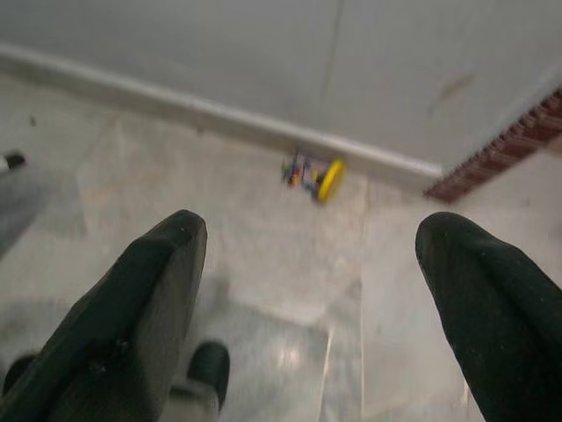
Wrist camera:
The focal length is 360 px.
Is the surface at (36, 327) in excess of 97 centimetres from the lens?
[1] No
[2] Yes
[1] No
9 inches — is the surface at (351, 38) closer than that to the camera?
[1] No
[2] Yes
[1] No
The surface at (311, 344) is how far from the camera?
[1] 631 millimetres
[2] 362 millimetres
[1] 631 millimetres
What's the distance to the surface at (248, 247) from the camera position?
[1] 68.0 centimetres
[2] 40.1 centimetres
[1] 68.0 centimetres
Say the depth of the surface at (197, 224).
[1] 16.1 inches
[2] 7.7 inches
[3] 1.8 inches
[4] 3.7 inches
[4] 3.7 inches
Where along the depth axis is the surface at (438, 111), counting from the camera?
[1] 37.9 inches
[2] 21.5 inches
[2] 21.5 inches
